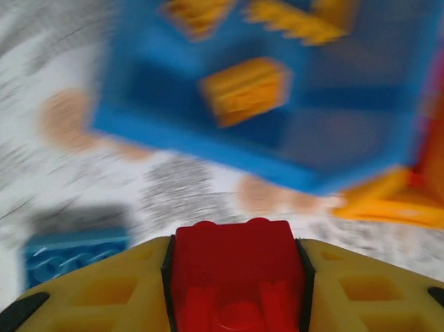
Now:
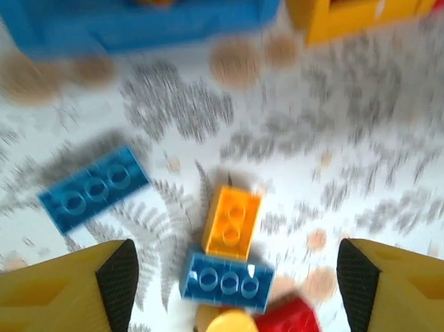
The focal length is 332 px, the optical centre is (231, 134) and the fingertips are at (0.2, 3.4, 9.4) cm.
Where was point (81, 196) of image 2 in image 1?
[67, 261]
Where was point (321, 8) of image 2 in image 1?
[368, 198]
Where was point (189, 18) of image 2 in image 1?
[252, 160]
